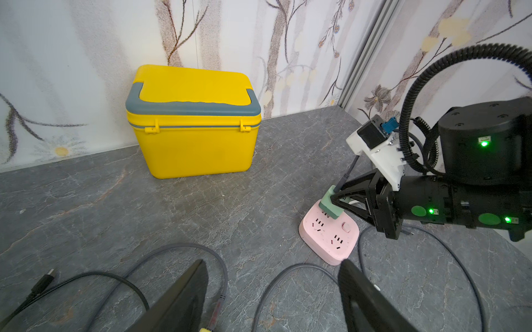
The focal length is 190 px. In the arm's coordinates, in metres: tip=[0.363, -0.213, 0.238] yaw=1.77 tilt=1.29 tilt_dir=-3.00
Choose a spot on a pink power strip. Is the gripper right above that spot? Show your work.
Pink power strip: at (329, 235)
Where the gripper would land: below the picture
Gap right in the picture ≈ 0.154 m
Gap up in the picture ≈ 0.129 m
Picture right, in the arm's axes = (cos(yaw), sin(yaw)) = (cos(1.77), sin(1.77)) = (-0.198, 0.980)
Picture up, in the arm's axes = (-sin(yaw), cos(yaw)) = (-0.980, -0.198)
Move = gap right · picture right + gap up · picture up = 0.154 · (-0.198, 0.980) + 0.129 · (-0.980, -0.198) = (-0.157, 0.125) m
New position = tip + move = (0.363, -0.213) + (-0.157, 0.125) = (0.206, -0.088) m
Distance to move = √((-0.157)² + 0.125²) = 0.201 m
Lined up (within 0.02 m)? 0.201 ≥ 0.02, so no
